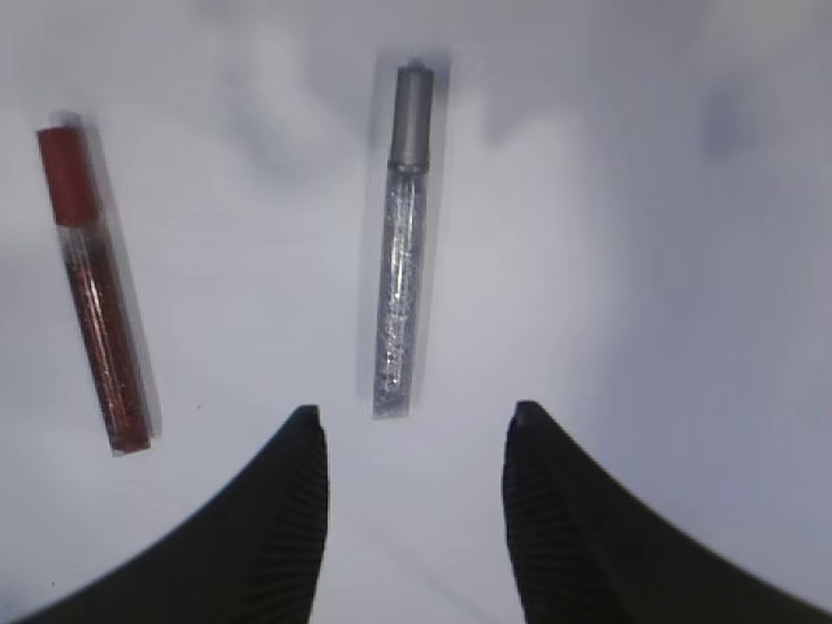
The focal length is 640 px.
Hit the red glitter glue tube sideways toward the farthest side edge of the frame. Which way is that, right or left? Answer: right
If horizontal pixel positions are counted from the image's right edge, is the red glitter glue tube's value smaller or larger than the gripper's? Answer: larger
